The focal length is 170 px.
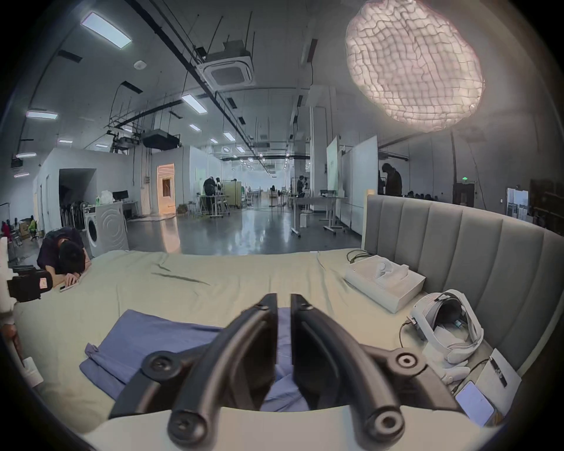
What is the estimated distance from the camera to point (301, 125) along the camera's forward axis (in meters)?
6.36

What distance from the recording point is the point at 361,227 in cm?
298.4

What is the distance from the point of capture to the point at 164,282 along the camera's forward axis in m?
0.61

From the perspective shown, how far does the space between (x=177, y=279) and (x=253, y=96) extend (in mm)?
7098

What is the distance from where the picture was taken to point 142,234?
10.884 ft

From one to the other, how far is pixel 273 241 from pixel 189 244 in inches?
61.22

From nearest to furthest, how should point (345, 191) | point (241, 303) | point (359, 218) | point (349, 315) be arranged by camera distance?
1. point (349, 315)
2. point (241, 303)
3. point (359, 218)
4. point (345, 191)

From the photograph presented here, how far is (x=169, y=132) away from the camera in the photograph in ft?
17.84

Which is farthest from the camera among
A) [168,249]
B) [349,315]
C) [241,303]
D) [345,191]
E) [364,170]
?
[345,191]

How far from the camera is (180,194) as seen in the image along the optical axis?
20.675 ft

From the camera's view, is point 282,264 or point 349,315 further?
point 282,264

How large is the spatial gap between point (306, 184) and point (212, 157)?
14.395 ft

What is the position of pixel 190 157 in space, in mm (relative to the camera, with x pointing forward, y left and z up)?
(6075, 3870, 2899)

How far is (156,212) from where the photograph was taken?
6192 mm

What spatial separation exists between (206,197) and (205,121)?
3.44 m

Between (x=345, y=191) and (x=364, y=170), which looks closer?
(x=364, y=170)

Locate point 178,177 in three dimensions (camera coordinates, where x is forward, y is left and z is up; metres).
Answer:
(6.181, 4.459, 2.086)

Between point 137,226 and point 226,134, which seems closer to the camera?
point 137,226

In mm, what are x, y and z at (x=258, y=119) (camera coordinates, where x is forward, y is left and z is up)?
(6415, 1040, 4723)

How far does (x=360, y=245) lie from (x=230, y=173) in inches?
243.87

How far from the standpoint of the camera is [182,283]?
62.1cm

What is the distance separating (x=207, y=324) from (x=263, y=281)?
1.033 feet

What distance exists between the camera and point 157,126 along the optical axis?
491.4cm
